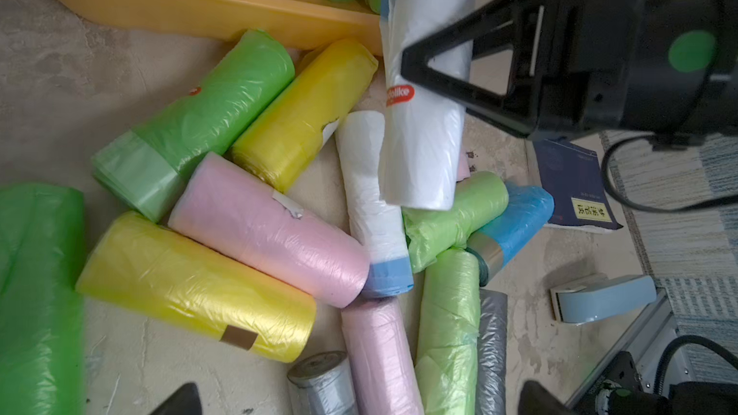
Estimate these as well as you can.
Input: Report the point-to-point distance between the yellow roll at pixel (152, 272) and the pink roll at pixel (230, 213). Use inches. A rough figure will do. Digits only.
Output: 2
Input: longest dimension the pink roll at pixel (230, 213)
Use inches. A rough figure will do. Digits only.
Output: 5
Input: Depth to the green roll at pixel (149, 161), please. Use inches. A rough figure will do. Digits only.
Output: 7
